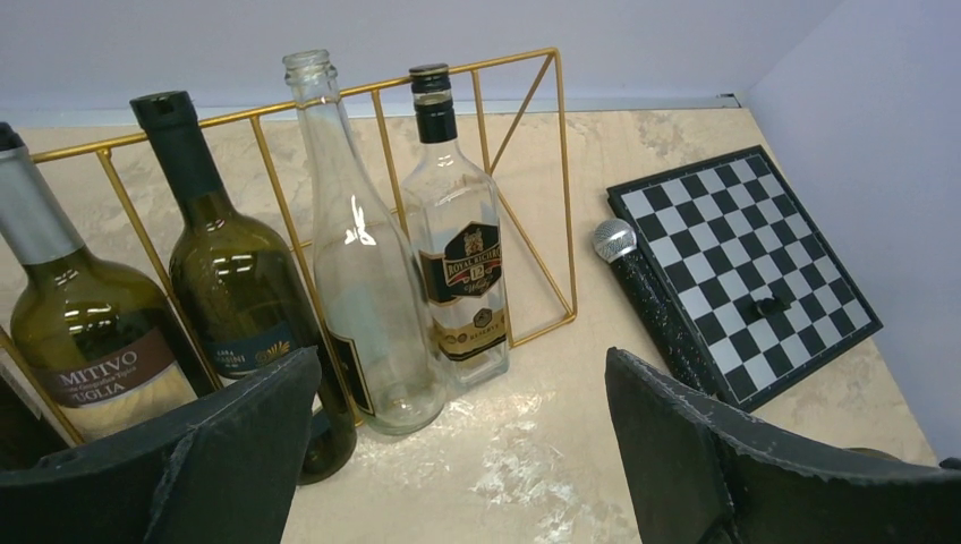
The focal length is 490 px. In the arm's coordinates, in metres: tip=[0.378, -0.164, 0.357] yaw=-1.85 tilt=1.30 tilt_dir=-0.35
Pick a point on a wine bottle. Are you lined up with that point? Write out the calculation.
Wine bottle: pixel (449, 189)
Spot straight below the gripper: (372, 459)
Offset right in the image ≈ 0.024 m
Offset up in the image ≈ 0.177 m
Image right, in the arm's axes = (cos(yaw), sin(yaw)) = (cos(-1.85), sin(-1.85)) = (-0.276, -0.961)
Image up, in the arm's axes = (-sin(yaw), cos(yaw)) = (0.961, -0.276)
Move = offset right × image right + offset up × image up = 0.024 × (-0.276, -0.961) + 0.177 × (0.961, -0.276) = (0.163, -0.072) m
Goal = tip + move = (0.378, -0.164) + (0.163, -0.072) = (0.541, -0.236) m
Length of the move = √(0.163² + (-0.072)²) = 0.178 m
Lined up (within 0.02 m)? 0.178 ≥ 0.02, so no
